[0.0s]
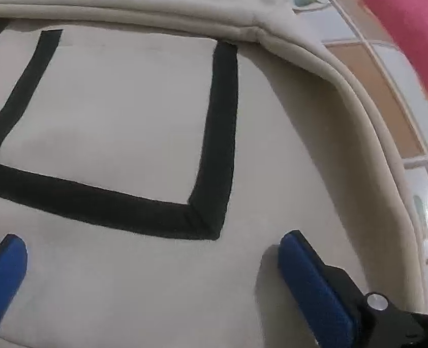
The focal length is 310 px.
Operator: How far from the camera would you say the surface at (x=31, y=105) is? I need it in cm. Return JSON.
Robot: {"value_cm": 13.5}
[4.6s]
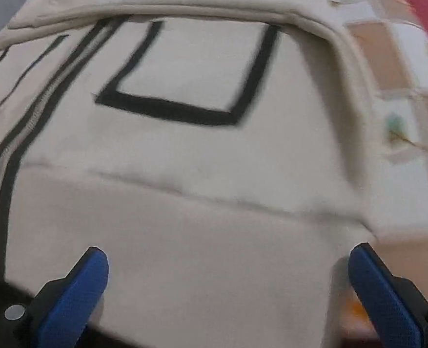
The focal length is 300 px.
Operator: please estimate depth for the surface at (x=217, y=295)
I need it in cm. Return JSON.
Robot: {"value_cm": 13.4}
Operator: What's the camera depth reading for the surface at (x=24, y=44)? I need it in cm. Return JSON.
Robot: {"value_cm": 30.4}
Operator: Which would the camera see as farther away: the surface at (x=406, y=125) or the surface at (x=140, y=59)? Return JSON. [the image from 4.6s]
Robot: {"value": "surface at (x=140, y=59)"}
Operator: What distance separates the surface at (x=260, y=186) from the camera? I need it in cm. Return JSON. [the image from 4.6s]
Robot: {"value_cm": 15.8}
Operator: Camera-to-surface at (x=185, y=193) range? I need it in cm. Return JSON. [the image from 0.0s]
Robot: {"value_cm": 12.5}
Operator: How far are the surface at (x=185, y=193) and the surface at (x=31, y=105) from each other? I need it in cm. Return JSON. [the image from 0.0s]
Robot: {"value_cm": 8.9}
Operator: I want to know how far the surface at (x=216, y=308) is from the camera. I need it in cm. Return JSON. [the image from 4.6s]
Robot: {"value_cm": 13.1}
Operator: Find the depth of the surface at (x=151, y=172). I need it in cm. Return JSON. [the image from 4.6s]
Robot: {"value_cm": 17.0}
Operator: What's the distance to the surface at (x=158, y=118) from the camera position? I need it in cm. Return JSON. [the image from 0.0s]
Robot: {"value_cm": 14.4}
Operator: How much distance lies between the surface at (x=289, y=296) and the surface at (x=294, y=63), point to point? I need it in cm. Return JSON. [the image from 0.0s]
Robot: {"value_cm": 11.8}
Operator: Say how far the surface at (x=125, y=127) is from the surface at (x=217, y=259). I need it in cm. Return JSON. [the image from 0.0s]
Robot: {"value_cm": 7.2}
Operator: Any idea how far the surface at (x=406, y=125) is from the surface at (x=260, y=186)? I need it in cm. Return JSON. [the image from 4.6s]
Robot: {"value_cm": 9.5}
